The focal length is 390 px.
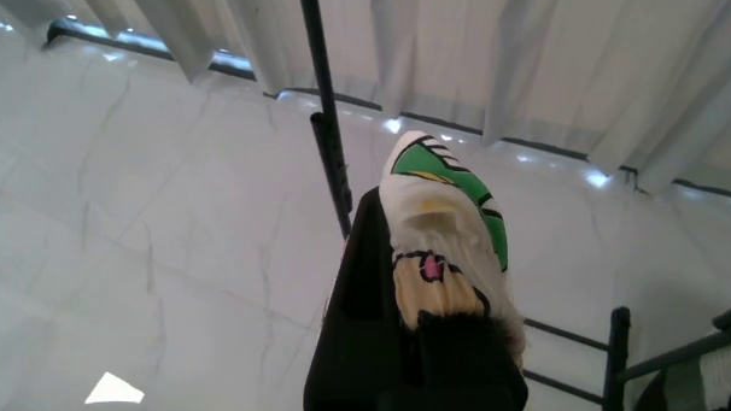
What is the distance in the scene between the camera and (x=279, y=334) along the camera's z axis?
115.0cm

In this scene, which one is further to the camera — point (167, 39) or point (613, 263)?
point (167, 39)

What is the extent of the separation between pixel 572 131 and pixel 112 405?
167.2 centimetres

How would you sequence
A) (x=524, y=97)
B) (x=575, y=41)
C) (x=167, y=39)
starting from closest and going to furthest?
1. (x=575, y=41)
2. (x=524, y=97)
3. (x=167, y=39)

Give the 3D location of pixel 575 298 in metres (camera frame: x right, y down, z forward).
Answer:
(0.621, 0.275, 1.159)

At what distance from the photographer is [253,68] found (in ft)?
5.177

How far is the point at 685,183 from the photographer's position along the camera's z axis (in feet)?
4.310

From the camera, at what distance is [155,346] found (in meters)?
1.151

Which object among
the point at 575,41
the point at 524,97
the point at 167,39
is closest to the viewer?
the point at 575,41

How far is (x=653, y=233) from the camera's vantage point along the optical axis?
1.253 meters

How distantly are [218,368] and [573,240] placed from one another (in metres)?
1.153

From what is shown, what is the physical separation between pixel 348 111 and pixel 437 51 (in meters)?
0.450

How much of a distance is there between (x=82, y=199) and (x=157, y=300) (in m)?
0.582

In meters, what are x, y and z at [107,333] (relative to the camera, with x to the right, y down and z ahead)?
(-0.797, 0.397, 1.179)

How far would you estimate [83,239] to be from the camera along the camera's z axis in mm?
1367

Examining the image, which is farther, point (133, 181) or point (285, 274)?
point (133, 181)

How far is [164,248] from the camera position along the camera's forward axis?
4.355ft

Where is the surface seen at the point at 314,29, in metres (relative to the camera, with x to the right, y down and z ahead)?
(-0.063, -0.217, 0.482)

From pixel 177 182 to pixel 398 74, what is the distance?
928mm

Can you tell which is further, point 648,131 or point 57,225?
point 57,225

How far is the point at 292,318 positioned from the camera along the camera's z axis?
117.3 cm

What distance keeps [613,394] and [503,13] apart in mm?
1055

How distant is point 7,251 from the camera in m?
1.359
